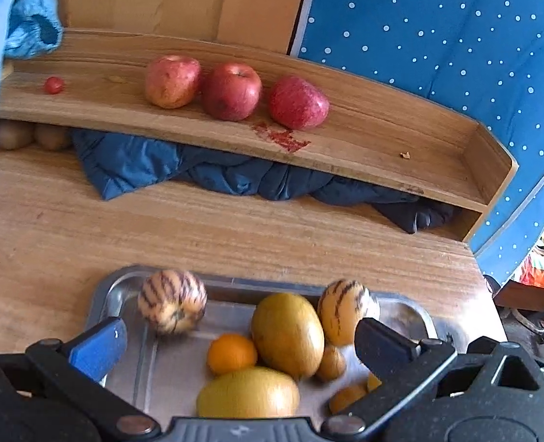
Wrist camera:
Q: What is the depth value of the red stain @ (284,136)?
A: 15.7 in.
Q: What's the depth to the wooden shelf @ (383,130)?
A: 18.4 in.
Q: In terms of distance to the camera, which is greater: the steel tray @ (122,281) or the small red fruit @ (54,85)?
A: The small red fruit.
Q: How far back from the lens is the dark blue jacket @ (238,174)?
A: 15.8 in.
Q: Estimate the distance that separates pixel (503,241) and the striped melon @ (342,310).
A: 17.6 in.
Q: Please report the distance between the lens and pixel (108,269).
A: 11.5 in.
